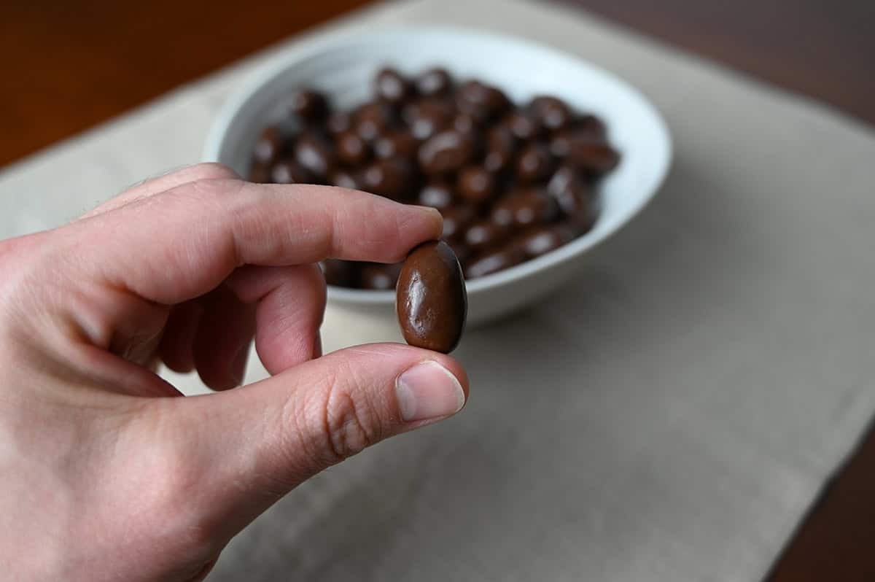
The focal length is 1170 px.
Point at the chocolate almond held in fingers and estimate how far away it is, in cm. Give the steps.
Pixel: (432, 297)
Edges: (429, 241), (434, 350)
Size in the image = sqrt((434 - 429)**2 + (350 - 241)**2) = 109 px
Physical size ~ 2.5 cm
Depth = focal length * physical size / size in the image = 1170 * 2.5 / 109 = 26.8 cm
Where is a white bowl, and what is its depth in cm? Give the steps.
Pixel: (484, 65)
Edges: (246, 86), (662, 176)
Size in the image = sqrt((662 - 246)**2 + (176 - 86)**2) = 426 px
Physical size ~ 14.7 cm
Depth = focal length * physical size / size in the image = 1170 * 14.7 / 426 = 40.4 cm
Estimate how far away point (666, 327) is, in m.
0.368
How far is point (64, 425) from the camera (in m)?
0.248
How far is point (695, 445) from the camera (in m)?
0.335
